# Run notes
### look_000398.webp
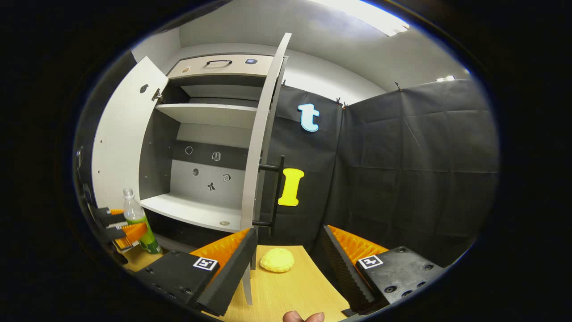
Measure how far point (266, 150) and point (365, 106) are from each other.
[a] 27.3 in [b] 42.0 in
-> b
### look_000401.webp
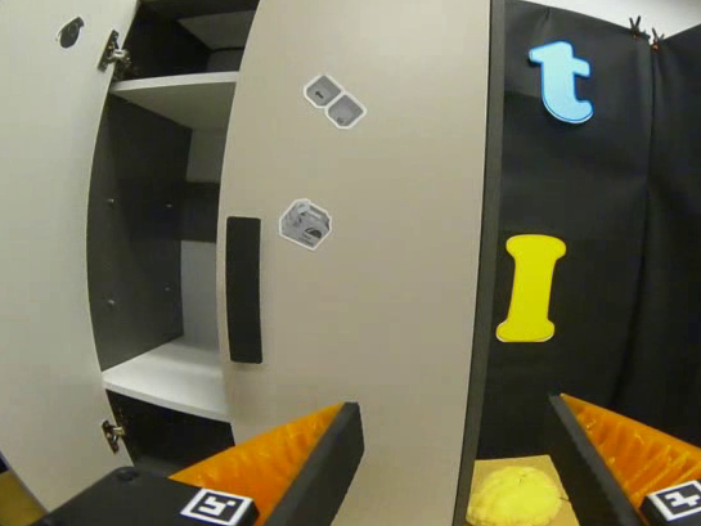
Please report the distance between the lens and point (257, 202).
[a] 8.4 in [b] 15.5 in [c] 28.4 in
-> b
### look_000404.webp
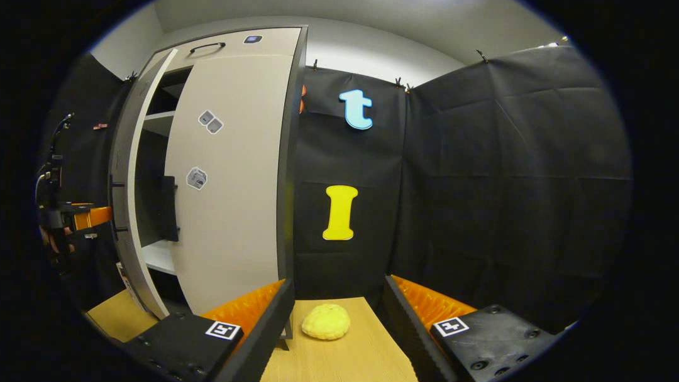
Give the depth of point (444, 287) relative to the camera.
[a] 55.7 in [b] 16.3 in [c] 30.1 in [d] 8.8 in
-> c
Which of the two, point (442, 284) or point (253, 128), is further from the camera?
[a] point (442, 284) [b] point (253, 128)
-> a
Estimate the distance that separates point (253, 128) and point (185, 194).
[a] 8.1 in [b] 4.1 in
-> a
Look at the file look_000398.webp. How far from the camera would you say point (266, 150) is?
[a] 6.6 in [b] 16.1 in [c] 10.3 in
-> b
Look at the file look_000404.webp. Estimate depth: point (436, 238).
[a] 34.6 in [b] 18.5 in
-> a
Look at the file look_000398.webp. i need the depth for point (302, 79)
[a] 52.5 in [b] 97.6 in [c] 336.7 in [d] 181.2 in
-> a
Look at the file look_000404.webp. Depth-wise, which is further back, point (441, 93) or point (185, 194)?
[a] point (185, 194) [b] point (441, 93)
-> b
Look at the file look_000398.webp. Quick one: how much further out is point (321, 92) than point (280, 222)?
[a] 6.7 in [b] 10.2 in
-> b
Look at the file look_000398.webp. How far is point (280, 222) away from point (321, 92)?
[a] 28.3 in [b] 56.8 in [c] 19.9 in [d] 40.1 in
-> b
